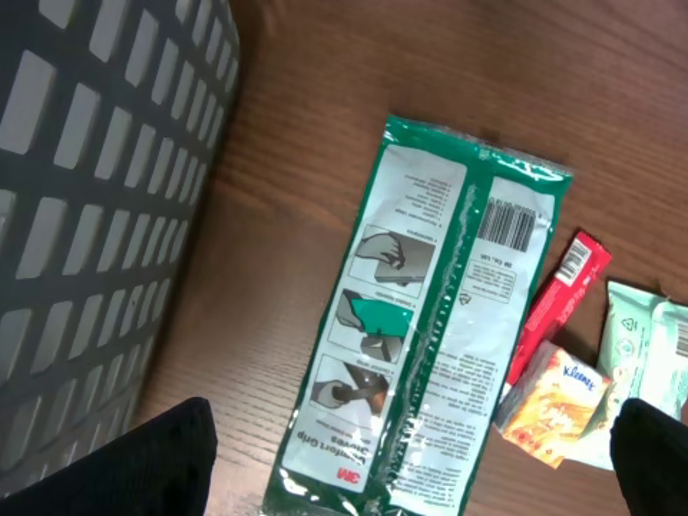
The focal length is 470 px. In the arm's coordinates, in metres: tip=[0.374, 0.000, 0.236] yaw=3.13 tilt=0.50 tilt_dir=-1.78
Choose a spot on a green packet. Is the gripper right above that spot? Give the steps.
Green packet: at (457, 217)
Where the gripper would land: (374, 318)
Error right in the picture: about 0.057 m
Error up in the picture: about 0.071 m
Picture right, in the arm's axes = (cos(yaw), sin(yaw)) = (cos(3.13), sin(3.13)) = (-1.000, 0.012)
Picture up, in the arm's axes = (-sin(yaw), cos(yaw)) = (-0.012, -1.000)
Move = error right * picture right + error up * picture up = 0.057 * (-1.000, 0.012) + 0.071 * (-0.012, -1.000) = (-0.058, -0.070) m
Goal = tip + move = (0.374, 0.000) + (-0.058, -0.070) = (0.316, -0.070) m
Distance to move = sqrt((-0.058)^2 + (-0.070)^2) = 0.091 m
Lined up (within 0.02 m)? 0.091 >= 0.02, so no
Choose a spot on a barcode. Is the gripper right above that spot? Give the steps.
Barcode: at (509, 221)
Where the gripper would land: (374, 318)
Error right in the picture: about 0.093 m
Error up in the picture: about 0.069 m
Picture right, in the arm's axes = (cos(yaw), sin(yaw)) = (cos(3.13), sin(3.13)) = (-1.000, 0.012)
Picture up, in the arm's axes = (-sin(yaw), cos(yaw)) = (-0.012, -1.000)
Move = error right * picture right + error up * picture up = 0.093 * (-1.000, 0.012) + 0.069 * (-0.012, -1.000) = (-0.094, -0.068) m
Goal = tip + move = (0.374, 0.000) + (-0.094, -0.068) = (0.280, -0.068) m
Distance to move = sqrt((-0.094)^2 + (-0.068)^2) = 0.116 m
Lined up (within 0.02 m)? 0.116 >= 0.02, so no
